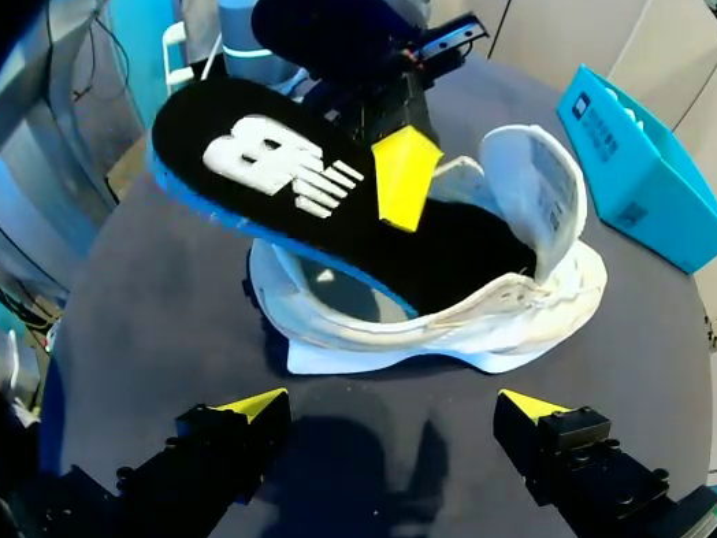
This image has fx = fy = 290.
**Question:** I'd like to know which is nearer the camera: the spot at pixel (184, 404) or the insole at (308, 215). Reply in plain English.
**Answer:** The spot at pixel (184, 404) and the insole at (308, 215) differ in depth, and the closer of them is the insole at (308, 215).

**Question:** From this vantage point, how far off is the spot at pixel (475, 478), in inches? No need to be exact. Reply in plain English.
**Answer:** Measured from the camera, the spot at pixel (475, 478) is 6 inches away.

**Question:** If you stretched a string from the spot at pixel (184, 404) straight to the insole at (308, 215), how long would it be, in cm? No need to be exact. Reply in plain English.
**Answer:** The distance of the spot at pixel (184, 404) from the insole at (308, 215) is about 20 centimeters.

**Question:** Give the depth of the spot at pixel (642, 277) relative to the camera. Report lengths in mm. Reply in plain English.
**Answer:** The distance from the camera to the spot at pixel (642, 277) is 255 millimeters.

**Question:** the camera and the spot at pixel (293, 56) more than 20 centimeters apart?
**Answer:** no

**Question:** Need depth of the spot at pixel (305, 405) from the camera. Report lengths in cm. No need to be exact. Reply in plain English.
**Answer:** The spot at pixel (305, 405) lies at roughly 19 centimeters from the camera.

